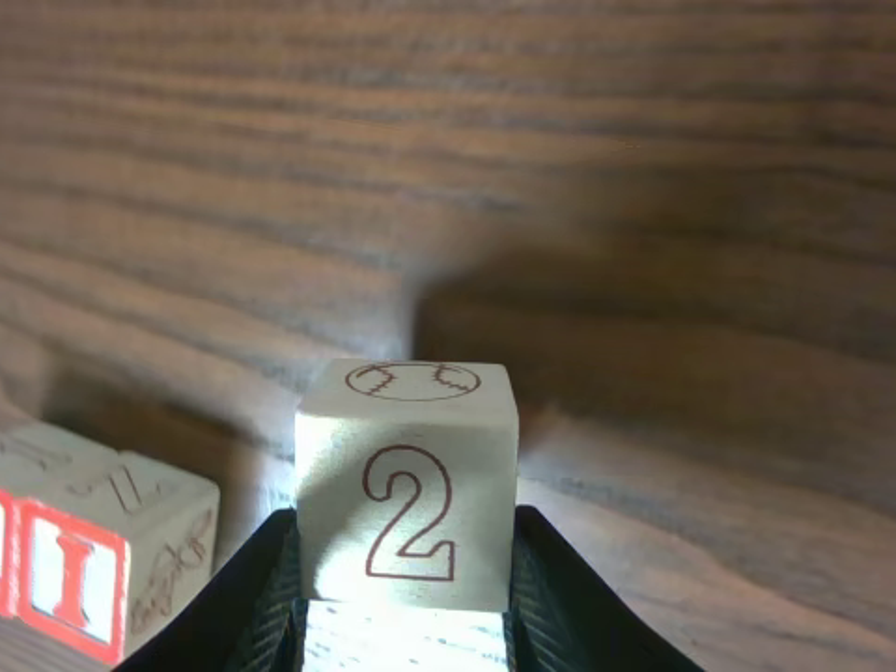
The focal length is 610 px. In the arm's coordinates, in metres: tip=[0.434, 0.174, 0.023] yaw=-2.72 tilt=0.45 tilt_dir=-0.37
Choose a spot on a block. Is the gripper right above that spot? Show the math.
Block: at (407, 422)
Where the gripper would land: (394, 555)
Gap right in the image ≈ 0.004 m
Gap up in the image ≈ 0.023 m
Image right, in the arm's axes = (cos(yaw), sin(yaw)) = (cos(-2.72), sin(-2.72)) = (-0.912, -0.409)
Image up, in the arm's axes = (-sin(yaw), cos(yaw)) = (0.409, -0.912)
Move = gap right × image right + gap up × image up = 0.004 × (-0.912, -0.409) + 0.023 × (0.409, -0.912) = (0.006, -0.023) m
New position = tip + move = (0.434, 0.174) + (0.006, -0.023) = (0.440, 0.151) m
Length of the move = √(0.006² + (-0.023)²) = 0.024 m
Lined up (within 0.02 m)? 0.024 ≥ 0.02, so no
